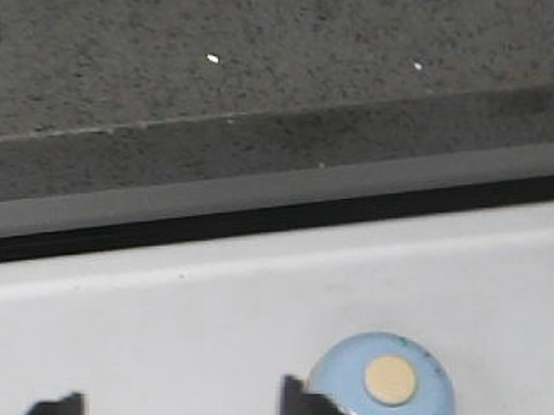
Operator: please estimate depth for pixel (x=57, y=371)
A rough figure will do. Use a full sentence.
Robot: Pixel (x=57, y=371) lies at roughly 15 inches from the camera.
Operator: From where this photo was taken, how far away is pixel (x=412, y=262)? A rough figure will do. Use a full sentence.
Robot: The estimated depth of pixel (x=412, y=262) from the camera is 17 inches.
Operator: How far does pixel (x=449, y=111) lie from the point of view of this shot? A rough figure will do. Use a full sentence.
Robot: The camera sees pixel (x=449, y=111) at a depth of 14 inches.
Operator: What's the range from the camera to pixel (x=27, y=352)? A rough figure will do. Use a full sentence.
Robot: From where the picture was taken, pixel (x=27, y=352) is about 15 inches away.
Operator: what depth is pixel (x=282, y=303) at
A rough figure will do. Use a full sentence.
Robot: The estimated depth of pixel (x=282, y=303) from the camera is 16 inches.
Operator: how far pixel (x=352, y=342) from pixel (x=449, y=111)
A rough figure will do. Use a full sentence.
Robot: Pixel (x=352, y=342) and pixel (x=449, y=111) are 4 inches apart.
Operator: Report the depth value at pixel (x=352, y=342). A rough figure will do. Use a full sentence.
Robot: From the viewpoint of this photo, pixel (x=352, y=342) is 14 inches away.
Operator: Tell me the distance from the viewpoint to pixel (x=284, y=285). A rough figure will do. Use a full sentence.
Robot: Looking through the camera, pixel (x=284, y=285) is about 16 inches away.
